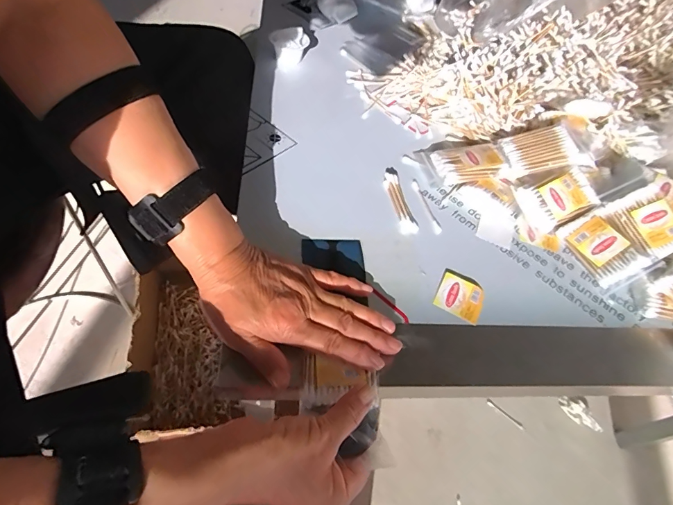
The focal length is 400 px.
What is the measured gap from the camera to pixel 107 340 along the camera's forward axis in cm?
77.1

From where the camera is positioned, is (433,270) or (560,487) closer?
(433,270)

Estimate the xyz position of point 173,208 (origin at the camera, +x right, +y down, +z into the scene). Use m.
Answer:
(-0.119, -0.032, 0.294)

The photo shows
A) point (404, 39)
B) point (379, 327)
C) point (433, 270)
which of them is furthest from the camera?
point (404, 39)

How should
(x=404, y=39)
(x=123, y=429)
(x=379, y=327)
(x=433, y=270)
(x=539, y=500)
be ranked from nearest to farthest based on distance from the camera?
(x=123, y=429) → (x=379, y=327) → (x=433, y=270) → (x=404, y=39) → (x=539, y=500)

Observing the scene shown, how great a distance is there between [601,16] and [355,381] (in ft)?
2.492

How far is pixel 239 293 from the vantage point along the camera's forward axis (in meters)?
0.312

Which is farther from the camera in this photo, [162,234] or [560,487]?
[560,487]

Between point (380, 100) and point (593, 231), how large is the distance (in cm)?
30.4

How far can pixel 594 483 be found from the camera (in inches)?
29.44

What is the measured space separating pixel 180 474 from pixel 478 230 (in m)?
0.359

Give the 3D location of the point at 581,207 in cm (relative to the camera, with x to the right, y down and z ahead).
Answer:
(27.0, -5.0, 44.4)

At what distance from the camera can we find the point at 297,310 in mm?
317

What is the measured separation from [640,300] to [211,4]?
6.184ft

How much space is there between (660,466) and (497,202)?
72.8cm

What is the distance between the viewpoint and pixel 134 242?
33.0 centimetres

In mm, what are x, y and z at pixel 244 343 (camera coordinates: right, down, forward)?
(-71, 70, 310)

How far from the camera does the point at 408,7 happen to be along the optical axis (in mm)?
700

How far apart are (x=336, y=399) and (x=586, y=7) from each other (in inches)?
30.45

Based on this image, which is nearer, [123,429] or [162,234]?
[123,429]

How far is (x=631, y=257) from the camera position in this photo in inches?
15.91

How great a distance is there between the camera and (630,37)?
65.4cm

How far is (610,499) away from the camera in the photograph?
73.7cm
